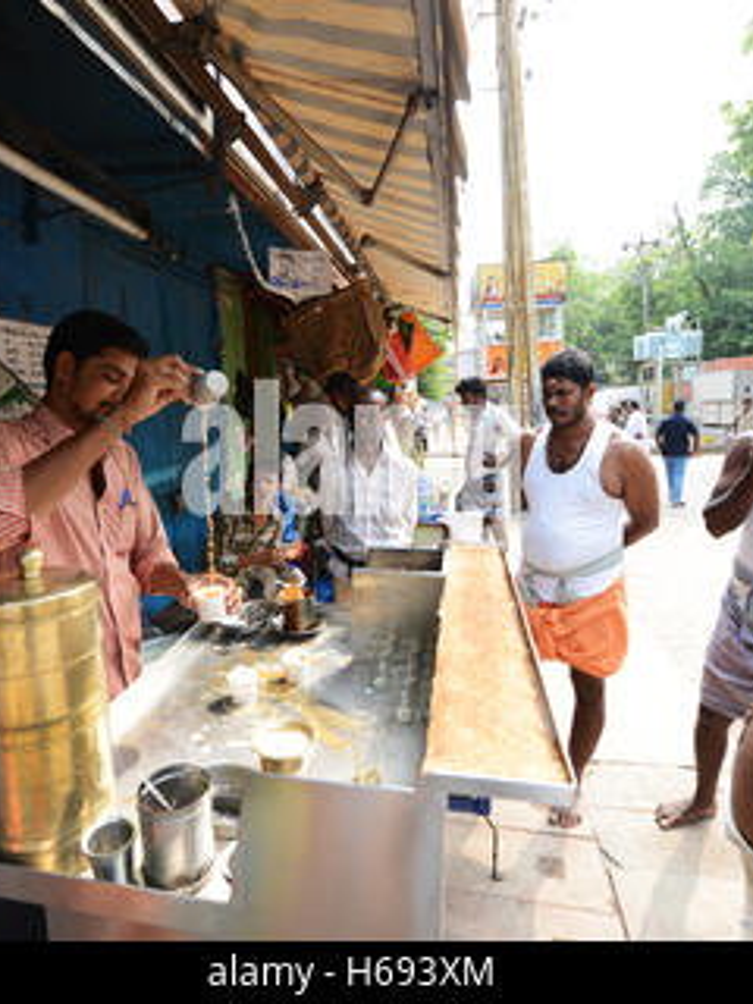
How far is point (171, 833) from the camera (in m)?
1.252
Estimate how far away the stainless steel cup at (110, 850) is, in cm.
124.2
